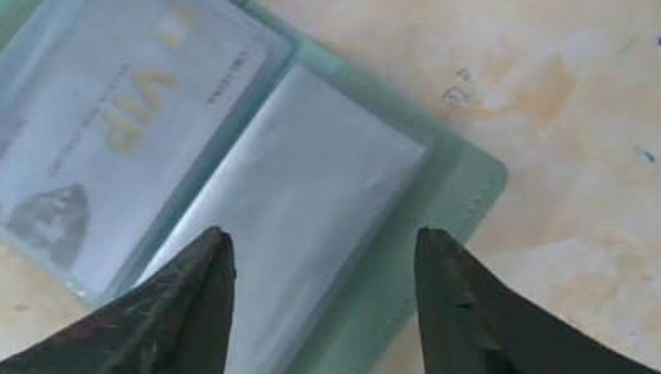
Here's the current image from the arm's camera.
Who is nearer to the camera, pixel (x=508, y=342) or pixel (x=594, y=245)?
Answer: pixel (x=508, y=342)
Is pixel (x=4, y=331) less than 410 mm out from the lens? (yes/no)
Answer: yes
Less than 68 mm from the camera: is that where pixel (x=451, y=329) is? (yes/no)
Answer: no
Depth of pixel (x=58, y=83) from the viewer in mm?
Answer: 213
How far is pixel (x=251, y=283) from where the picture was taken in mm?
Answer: 192
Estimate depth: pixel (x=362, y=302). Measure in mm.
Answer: 179
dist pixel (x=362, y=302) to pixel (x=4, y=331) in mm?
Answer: 118
